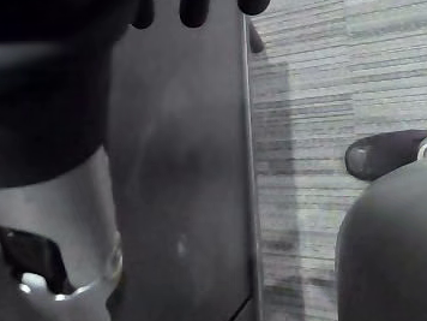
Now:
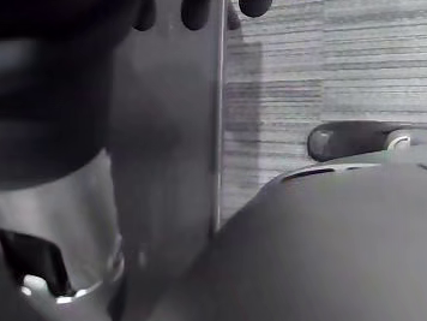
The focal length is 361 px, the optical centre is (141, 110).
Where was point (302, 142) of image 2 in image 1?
[339, 157]
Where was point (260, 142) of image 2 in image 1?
[295, 160]
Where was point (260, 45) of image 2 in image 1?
[286, 64]
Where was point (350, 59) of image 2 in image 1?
[379, 70]
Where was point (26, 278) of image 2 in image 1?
on the gripper
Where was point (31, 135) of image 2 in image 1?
on the gripper
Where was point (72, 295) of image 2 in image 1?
on the gripper
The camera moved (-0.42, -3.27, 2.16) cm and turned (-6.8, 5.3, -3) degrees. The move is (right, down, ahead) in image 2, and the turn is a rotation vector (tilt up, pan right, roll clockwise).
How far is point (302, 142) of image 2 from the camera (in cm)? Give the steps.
In image 1: (339, 157)
Lens distortion: small
With the camera's turn undone = (339, 157) rotated by (6.8, -5.3, 3) degrees = (294, 122)
Disparity in y = 122 - 142 = -20 px
Pixels from centre = 122 - 110 = 12 px
Depth = (focal length · move down - pixels from centre · move ahead) / disparity = (361 · (-3.27) - 12 · 2.16) / (-20) = (-1180.47 - 25.92) / (-20) = -1206.39 / (-20) = 60.3 cm
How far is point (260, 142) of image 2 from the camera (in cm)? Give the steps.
In image 1: (295, 160)
Lens distortion: small
With the camera's turn undone = (295, 160) rotated by (6.8, -5.3, 3) degrees = (254, 123)
Disparity in y = 123 - 142 = -19 px
Pixels from centre = 123 - 110 = 13 px
Depth = (focal length · move down - pixels from centre · move ahead) / disparity = (361 · (-3.27) - 13 · 2.16) / (-19) = (-1180.47 - 28.08) / (-19) = -1208.55 / (-19) = 63.6 cm
